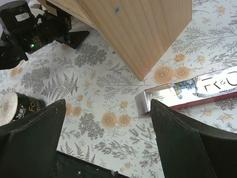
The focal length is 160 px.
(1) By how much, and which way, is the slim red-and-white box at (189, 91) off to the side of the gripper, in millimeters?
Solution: right 153 millimeters
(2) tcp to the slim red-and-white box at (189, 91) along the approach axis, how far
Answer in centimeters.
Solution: approx. 9.9 centimeters
